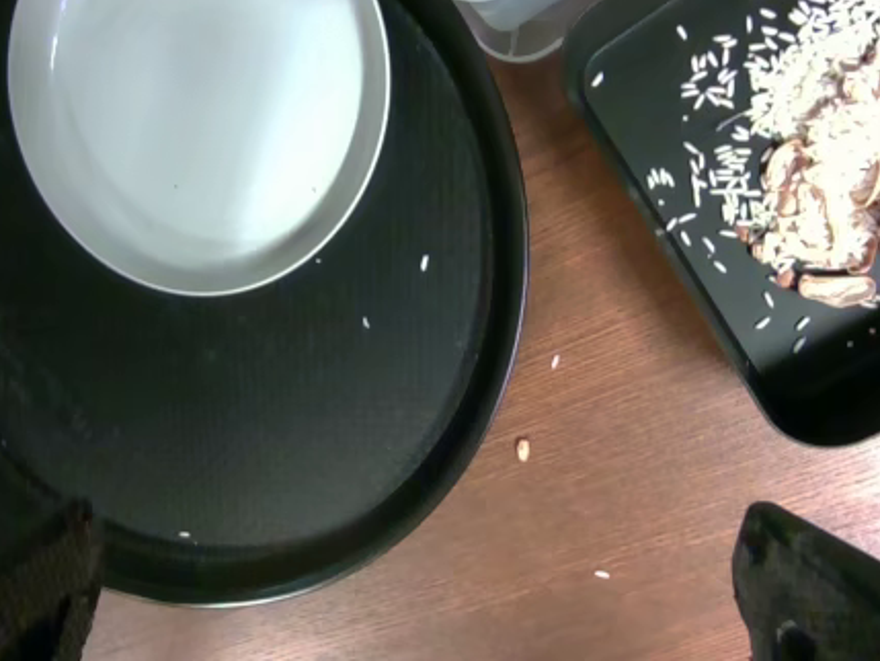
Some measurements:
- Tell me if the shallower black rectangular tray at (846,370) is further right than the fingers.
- yes
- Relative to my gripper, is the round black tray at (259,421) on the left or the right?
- Easy: left.
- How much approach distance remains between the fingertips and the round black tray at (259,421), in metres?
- 0.204 m ahead.
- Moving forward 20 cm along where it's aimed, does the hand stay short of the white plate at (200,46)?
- yes
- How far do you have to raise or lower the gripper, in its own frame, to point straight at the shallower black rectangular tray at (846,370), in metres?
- The gripper should go 0.071 m down.
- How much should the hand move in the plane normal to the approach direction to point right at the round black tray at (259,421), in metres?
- Go 0.079 m left and 0.128 m down.
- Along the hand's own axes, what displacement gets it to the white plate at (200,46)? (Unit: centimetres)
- Shift 10.1 cm left, 4.6 cm up and 25.3 cm forward.
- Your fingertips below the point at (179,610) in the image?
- No.
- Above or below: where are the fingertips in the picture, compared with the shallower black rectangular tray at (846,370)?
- In the picture, the fingertips are below the shallower black rectangular tray at (846,370).
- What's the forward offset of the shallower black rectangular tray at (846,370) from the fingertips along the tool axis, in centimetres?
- 16.1 cm or so.
